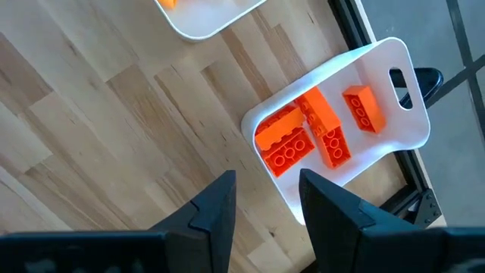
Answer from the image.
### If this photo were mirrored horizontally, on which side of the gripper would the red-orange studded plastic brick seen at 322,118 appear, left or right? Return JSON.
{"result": "left"}

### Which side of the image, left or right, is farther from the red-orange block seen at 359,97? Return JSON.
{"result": "left"}

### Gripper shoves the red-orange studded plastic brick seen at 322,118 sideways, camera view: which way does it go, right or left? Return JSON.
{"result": "right"}

